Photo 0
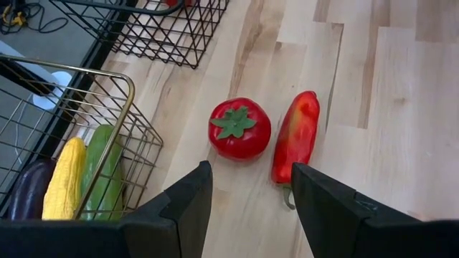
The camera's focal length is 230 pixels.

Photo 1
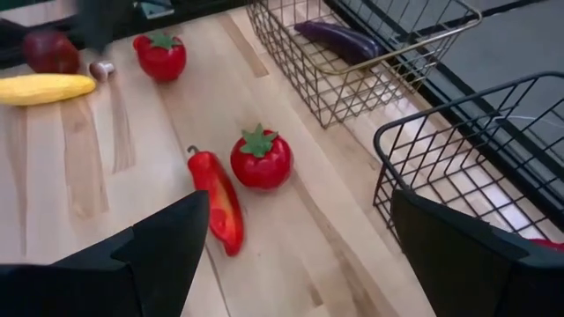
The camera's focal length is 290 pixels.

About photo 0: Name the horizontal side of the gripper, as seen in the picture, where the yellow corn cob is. Left.
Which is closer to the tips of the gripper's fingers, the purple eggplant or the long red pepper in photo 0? The long red pepper.
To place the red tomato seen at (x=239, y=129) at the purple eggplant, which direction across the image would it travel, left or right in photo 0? Left.
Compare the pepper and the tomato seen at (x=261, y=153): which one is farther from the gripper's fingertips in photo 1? The pepper.
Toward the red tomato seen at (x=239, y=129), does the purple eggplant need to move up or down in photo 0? Up.
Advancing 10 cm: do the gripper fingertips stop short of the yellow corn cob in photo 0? Yes.
